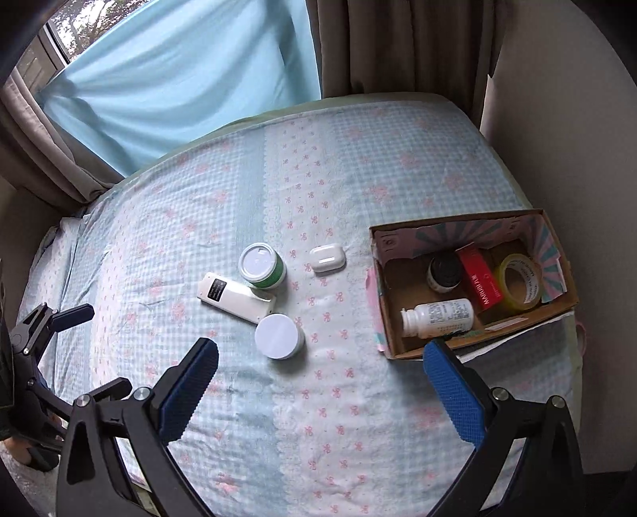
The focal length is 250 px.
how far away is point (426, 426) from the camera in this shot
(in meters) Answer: Approximately 0.274 m.
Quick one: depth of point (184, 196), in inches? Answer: Approximately 21.4 in.
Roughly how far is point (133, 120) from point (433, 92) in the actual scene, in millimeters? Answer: Approximately 1186 mm.
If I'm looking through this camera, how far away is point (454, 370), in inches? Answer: Approximately 3.1 in.
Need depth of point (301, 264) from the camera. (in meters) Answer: Approximately 0.414 m.
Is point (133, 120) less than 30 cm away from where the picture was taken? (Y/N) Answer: N.
